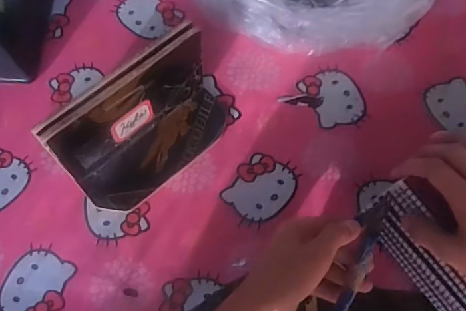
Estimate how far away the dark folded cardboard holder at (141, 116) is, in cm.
48.3
